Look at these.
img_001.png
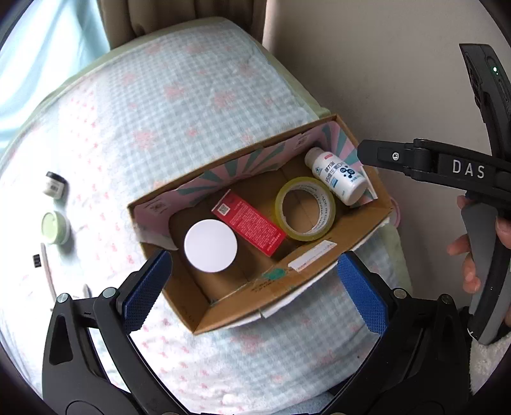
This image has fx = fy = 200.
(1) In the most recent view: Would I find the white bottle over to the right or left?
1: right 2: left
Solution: 1: right
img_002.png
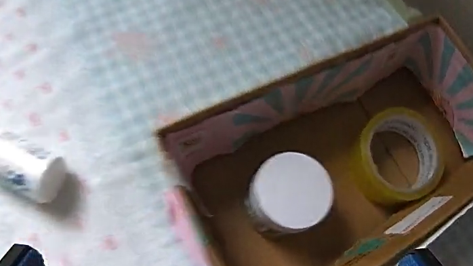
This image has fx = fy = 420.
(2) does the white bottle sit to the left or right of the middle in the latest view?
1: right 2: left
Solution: 2: left
